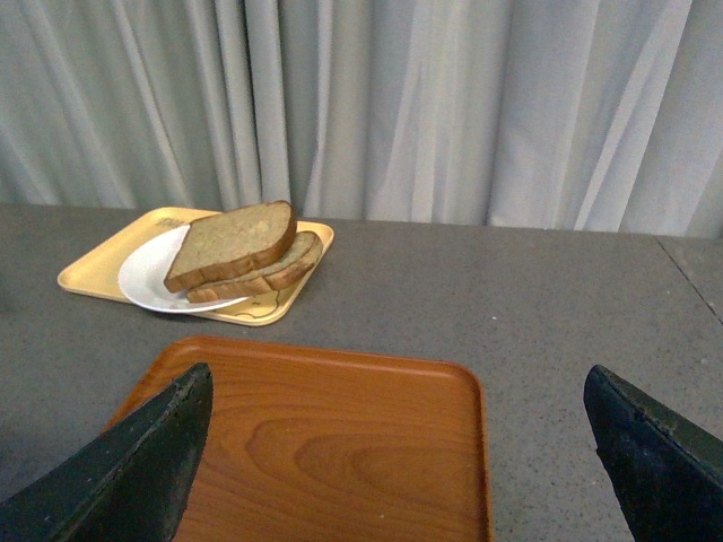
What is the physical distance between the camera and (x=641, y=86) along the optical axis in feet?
1.676

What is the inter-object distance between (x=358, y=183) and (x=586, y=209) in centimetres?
32.5

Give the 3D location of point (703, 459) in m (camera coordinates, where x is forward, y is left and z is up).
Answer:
(0.070, -0.053, -0.029)

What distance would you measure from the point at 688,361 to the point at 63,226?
2.804ft

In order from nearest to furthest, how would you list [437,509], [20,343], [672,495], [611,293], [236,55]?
[672,495]
[437,509]
[20,343]
[611,293]
[236,55]

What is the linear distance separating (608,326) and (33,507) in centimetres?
52.4

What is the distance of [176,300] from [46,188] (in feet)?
1.511

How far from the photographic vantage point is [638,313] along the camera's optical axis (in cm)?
50.1

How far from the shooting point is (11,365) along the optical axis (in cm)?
45.0

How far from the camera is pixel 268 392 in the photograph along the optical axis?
0.410 metres

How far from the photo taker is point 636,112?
53.2 cm

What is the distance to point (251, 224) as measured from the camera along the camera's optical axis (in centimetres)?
50.6

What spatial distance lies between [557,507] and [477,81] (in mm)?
490

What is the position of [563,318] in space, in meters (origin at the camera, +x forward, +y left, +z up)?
(0.495, -0.222, -0.047)

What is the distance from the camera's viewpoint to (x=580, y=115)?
0.544 m

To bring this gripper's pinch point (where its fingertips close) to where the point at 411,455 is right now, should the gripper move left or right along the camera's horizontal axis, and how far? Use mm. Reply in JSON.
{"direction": "right", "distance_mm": 32}

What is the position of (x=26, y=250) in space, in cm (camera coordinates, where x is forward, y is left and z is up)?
(64.6, 48.6, 3.8)

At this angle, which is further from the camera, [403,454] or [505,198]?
[505,198]

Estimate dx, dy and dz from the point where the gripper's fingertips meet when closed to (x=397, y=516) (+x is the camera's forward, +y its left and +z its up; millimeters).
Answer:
(213, -17, -146)

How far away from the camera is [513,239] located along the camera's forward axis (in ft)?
2.117

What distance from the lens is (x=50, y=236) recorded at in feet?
2.229

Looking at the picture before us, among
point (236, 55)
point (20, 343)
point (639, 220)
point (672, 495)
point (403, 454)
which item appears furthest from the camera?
point (639, 220)

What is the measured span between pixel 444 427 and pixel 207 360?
23.9 cm

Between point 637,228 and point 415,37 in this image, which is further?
point 637,228

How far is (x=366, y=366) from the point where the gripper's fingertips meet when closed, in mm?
341

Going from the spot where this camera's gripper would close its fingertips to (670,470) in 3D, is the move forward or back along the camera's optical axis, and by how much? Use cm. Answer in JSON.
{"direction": "back", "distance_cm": 2.6}
